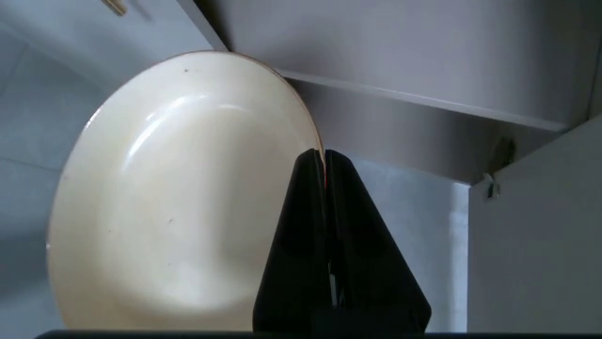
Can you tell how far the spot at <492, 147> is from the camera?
The spot at <492, 147> sits about 0.540 m away.
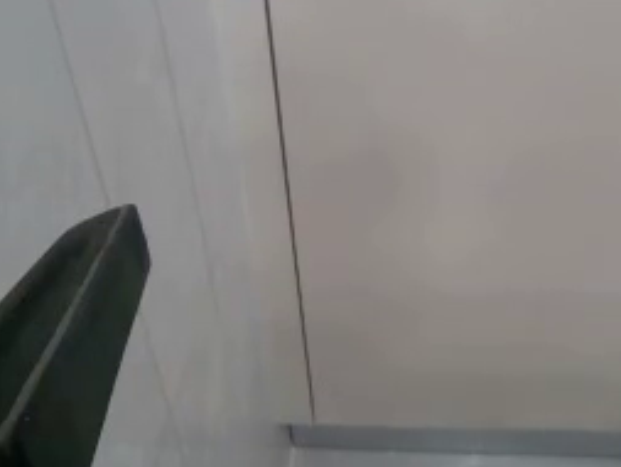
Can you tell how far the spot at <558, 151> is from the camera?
The spot at <558, 151> sits about 0.607 m away.
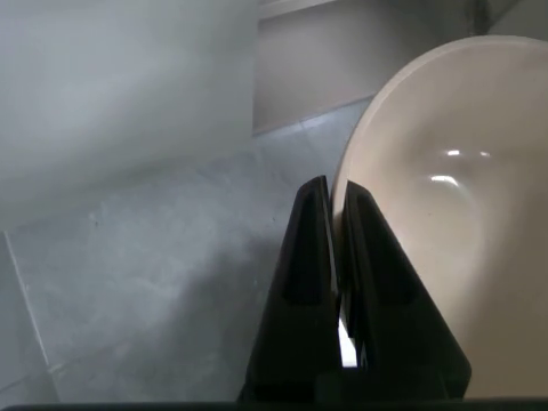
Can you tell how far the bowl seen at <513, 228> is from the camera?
The bowl seen at <513, 228> sits about 0.166 m away.
